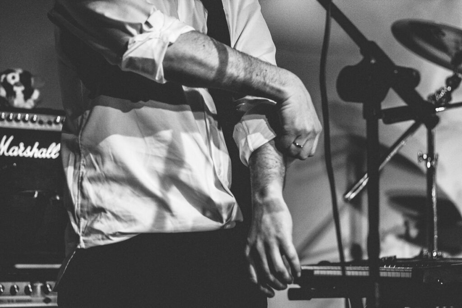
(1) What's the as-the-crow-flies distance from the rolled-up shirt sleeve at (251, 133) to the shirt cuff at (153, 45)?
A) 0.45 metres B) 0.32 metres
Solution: B
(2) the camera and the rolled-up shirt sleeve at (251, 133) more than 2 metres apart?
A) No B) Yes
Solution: A
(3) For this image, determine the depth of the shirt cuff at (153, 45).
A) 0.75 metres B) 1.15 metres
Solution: B
